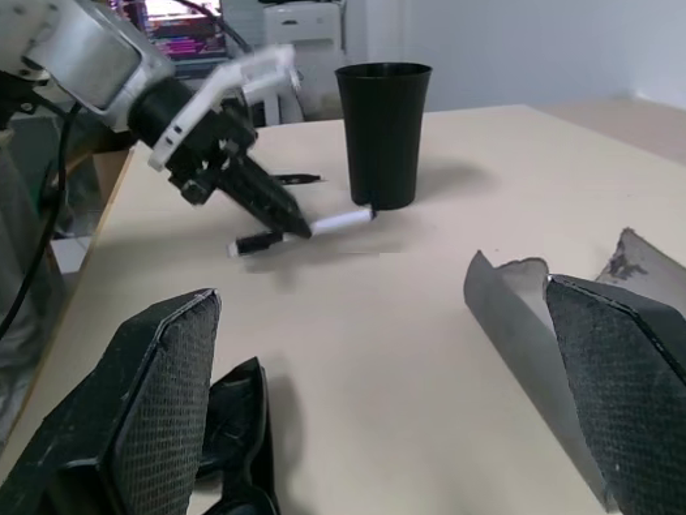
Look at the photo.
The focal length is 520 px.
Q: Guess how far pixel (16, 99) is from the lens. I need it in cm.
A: ~31.0 centimeters
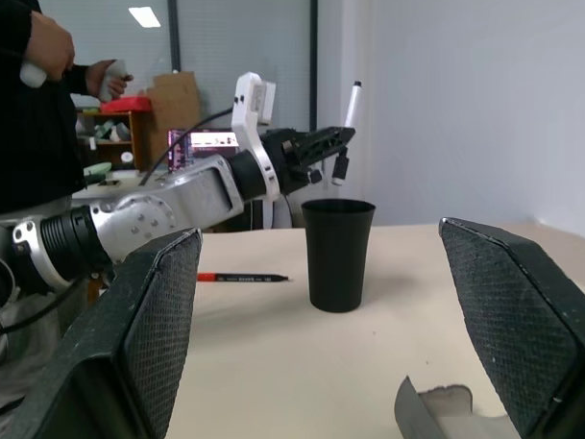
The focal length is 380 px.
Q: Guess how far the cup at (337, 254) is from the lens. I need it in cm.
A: ~39.5 centimeters
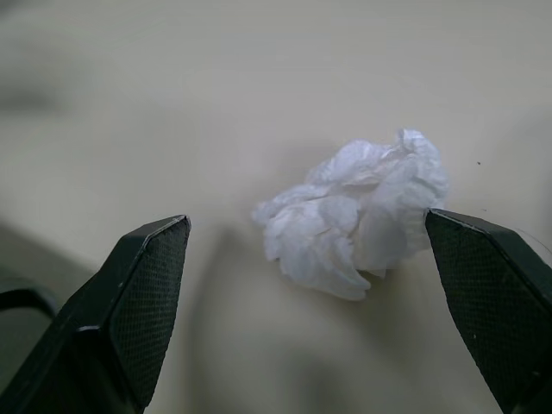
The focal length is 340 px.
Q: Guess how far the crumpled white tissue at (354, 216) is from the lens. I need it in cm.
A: ~9.9 centimeters
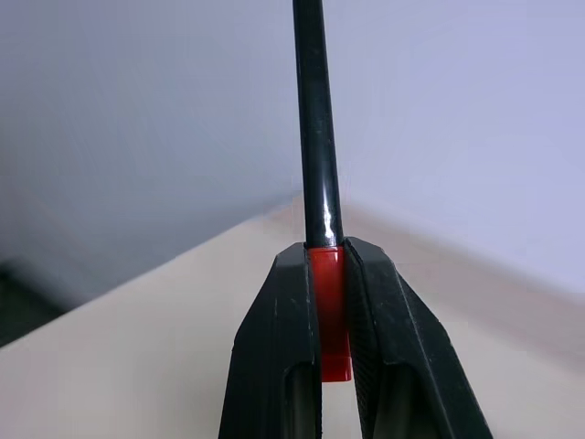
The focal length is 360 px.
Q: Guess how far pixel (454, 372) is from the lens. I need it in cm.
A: ~5.9 centimeters
